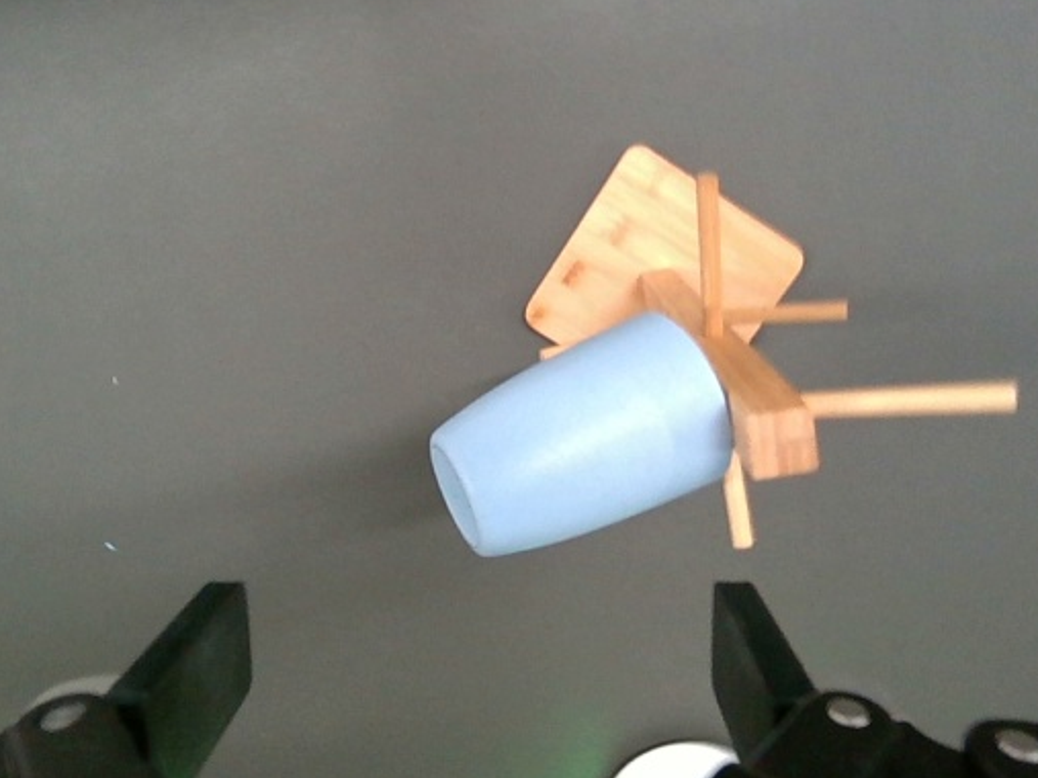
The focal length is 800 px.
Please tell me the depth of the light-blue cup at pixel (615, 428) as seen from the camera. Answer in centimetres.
30 cm
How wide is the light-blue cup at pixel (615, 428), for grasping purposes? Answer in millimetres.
69 mm
